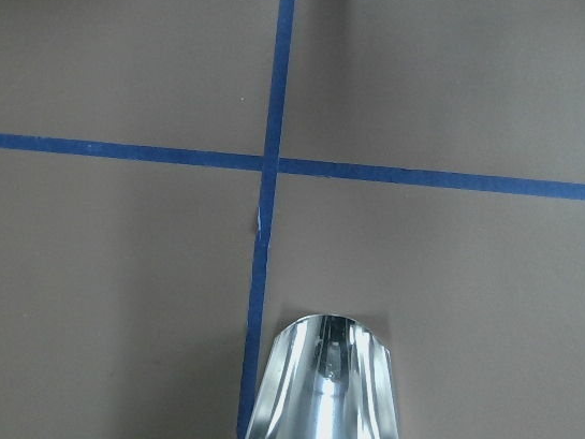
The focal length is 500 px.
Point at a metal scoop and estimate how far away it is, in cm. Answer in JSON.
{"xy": [323, 422], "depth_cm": 30.3}
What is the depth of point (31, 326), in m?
0.34
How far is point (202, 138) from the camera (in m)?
0.33
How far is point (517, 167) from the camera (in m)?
0.32
